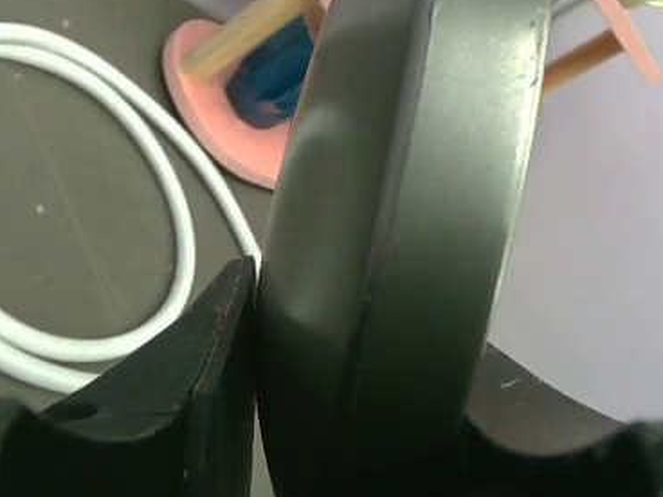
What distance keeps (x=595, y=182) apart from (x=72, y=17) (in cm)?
65.0

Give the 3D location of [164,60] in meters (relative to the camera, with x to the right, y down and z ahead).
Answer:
(-0.152, -0.171, 0.626)

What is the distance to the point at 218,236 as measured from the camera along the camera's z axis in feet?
1.990

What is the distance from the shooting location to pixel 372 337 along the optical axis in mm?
76

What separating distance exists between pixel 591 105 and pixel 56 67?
2.226 feet

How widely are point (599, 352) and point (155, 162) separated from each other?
58.5 centimetres

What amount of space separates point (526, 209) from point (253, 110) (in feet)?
1.474

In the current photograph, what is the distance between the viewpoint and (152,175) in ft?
1.866

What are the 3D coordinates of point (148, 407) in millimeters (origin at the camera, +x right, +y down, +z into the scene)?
(-20, 17, 77)

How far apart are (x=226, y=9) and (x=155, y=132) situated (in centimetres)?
27.7

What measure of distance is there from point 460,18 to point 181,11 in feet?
2.291

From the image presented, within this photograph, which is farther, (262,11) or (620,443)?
(262,11)

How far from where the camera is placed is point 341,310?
0.080 metres

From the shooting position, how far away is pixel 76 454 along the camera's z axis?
0.042 m

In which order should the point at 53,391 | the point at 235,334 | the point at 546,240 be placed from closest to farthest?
the point at 235,334
the point at 53,391
the point at 546,240

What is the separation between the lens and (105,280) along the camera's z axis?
0.483m

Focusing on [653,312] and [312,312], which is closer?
[312,312]

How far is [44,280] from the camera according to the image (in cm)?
44.1

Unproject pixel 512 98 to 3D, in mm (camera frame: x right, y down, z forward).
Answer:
(19, -16, 74)

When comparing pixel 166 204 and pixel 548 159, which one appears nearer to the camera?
pixel 166 204

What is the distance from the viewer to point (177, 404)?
0.079 meters

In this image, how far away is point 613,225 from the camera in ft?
2.868

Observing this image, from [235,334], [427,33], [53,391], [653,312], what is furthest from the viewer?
[653,312]
